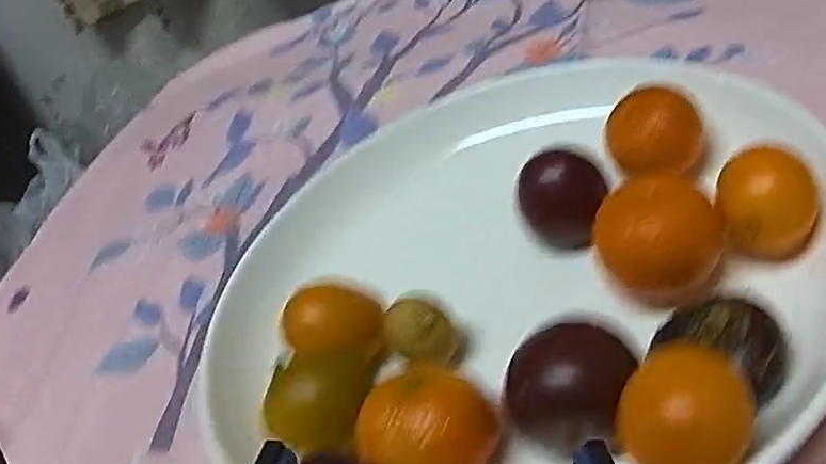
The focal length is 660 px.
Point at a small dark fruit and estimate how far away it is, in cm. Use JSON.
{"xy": [560, 192], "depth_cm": 24.1}
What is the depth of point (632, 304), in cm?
22.7
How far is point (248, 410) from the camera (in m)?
0.238
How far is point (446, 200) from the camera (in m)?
0.310
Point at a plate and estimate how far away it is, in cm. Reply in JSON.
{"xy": [418, 211], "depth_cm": 31.3}
